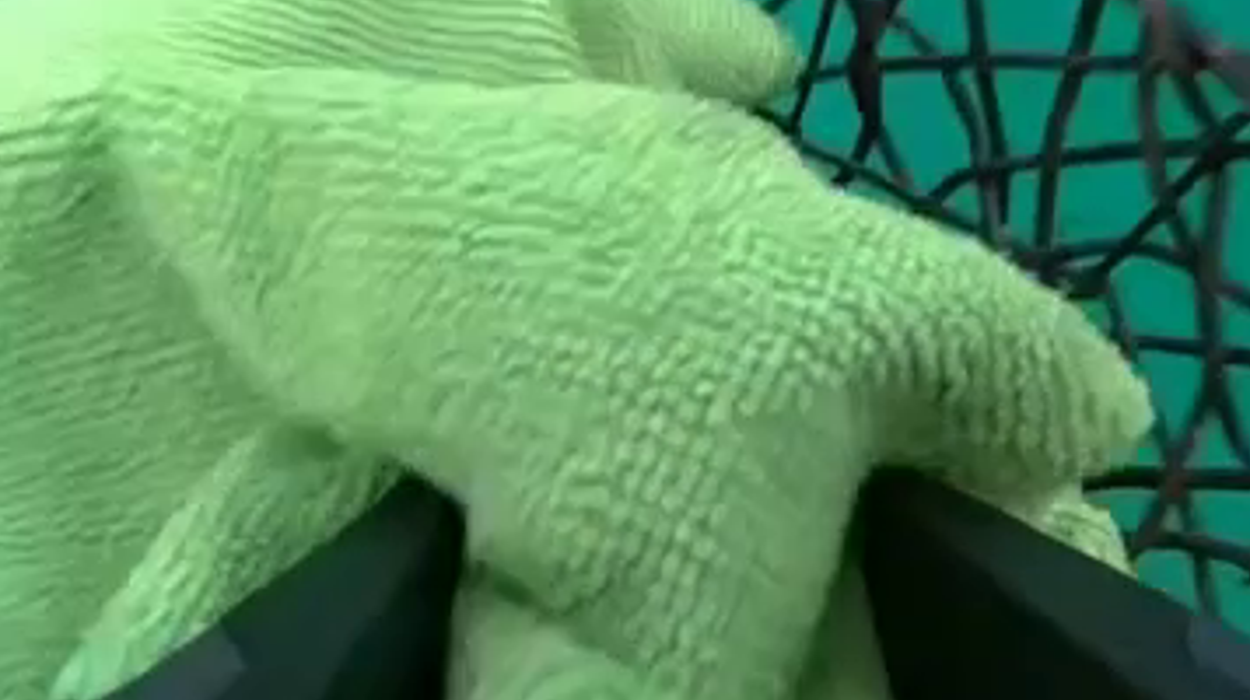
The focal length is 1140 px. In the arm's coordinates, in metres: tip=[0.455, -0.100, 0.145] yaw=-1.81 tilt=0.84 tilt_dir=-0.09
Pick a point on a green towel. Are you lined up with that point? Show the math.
Green towel: pixel (653, 421)
Where the gripper would land if lowered straight down: (656, 542)
Gap right in the picture: about 0.002 m
Gap up in the picture: about -0.001 m
Picture right, in the arm's axes = (cos(yaw), sin(yaw)) = (cos(-1.81), sin(-1.81)) = (-0.237, -0.972)
Picture up, in the arm's axes = (-sin(yaw), cos(yaw)) = (0.972, -0.237)
Move = gap right * picture right + gap up * picture up = 0.002 * (-0.237, -0.972) + (-0.001) * (0.972, -0.237) = (-0.001, -0.002) m
Target = tip + move = (0.455, -0.100) + (-0.001, -0.002) = (0.454, -0.102) m
Distance to move = sqrt((-0.001)^2 + (-0.002)^2) = 0.002 m
Lined up (within 0.02 m)? 0.002 < 0.02, so yes
